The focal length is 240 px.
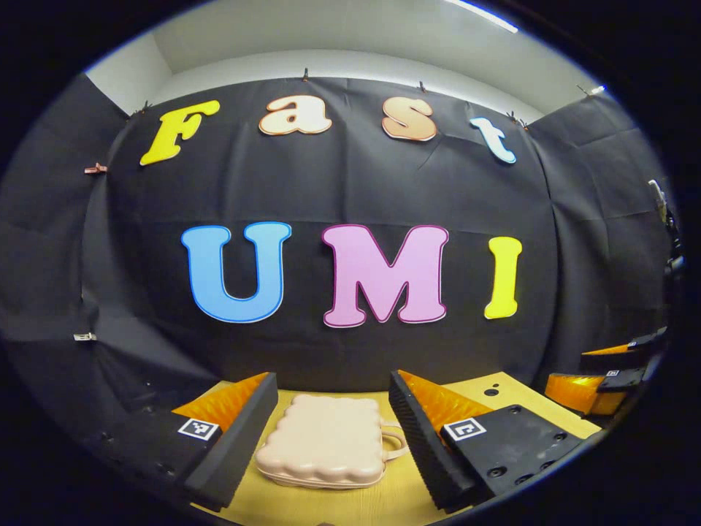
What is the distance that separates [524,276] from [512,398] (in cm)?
52.0

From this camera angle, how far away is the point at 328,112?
65.7cm

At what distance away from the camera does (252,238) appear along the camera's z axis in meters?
0.637

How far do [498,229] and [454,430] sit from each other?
824 mm

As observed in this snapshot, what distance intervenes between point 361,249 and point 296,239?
0.617 ft

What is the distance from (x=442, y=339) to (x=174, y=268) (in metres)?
0.936

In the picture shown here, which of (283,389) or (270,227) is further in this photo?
(283,389)

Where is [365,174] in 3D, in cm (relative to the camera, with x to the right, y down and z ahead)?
(4.6, -29.9, 65.8)

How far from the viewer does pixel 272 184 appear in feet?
2.135

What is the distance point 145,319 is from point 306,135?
0.944m

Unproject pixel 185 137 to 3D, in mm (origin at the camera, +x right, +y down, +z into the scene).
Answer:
(-632, -562, 619)

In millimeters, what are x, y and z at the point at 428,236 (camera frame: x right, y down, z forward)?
(230, -90, 672)

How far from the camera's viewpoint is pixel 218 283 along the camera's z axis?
628 millimetres

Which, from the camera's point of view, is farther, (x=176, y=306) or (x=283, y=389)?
(x=283, y=389)

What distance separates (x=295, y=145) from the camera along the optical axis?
2.145ft

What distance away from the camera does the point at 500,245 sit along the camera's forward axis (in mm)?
709

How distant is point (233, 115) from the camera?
641 millimetres

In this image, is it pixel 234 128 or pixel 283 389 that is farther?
pixel 283 389

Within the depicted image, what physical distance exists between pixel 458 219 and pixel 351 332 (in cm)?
52.3

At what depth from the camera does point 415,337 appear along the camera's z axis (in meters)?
0.704

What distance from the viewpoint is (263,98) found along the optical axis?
653mm
